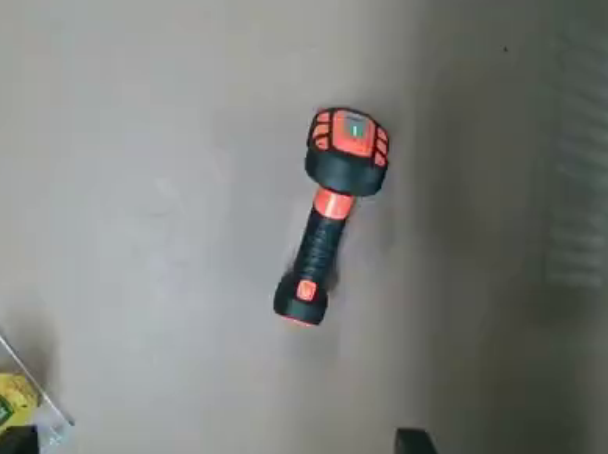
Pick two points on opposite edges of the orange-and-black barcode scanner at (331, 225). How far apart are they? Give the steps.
Real span ≈ 19.7 cm
Edges: (311, 323), (356, 111)
Span in pixels = √((356 − 311)² + (323 − 111)²) = 217 px
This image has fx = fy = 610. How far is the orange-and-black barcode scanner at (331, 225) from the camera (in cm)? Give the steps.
Distance = focal length × real span ÷ span in pixels = 610 × 19.7 ÷ 217 = 55.4 cm
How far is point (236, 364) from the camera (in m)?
0.634
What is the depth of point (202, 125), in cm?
58.6
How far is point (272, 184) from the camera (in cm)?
59.4
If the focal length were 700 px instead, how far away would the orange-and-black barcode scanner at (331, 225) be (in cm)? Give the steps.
Distance = focal length × real span ÷ span in pixels = 700 × 19.7 ÷ 217 = 63.5 cm
